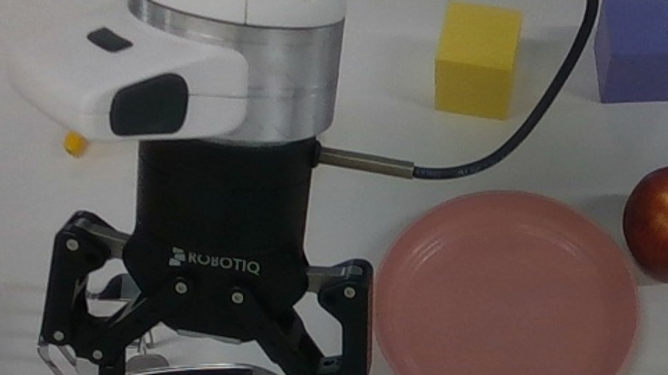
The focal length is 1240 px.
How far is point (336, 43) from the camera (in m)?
0.51
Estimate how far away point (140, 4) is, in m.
0.49
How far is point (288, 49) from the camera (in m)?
0.49
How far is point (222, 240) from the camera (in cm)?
52.3
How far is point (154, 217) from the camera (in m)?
0.53
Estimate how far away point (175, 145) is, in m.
0.51
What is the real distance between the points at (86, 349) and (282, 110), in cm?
16.0
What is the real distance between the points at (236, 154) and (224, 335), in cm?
9.7
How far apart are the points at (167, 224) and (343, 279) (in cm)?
8.3
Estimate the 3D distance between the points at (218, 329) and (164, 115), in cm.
12.4
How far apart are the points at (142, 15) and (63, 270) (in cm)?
13.0
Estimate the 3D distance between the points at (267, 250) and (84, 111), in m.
0.11
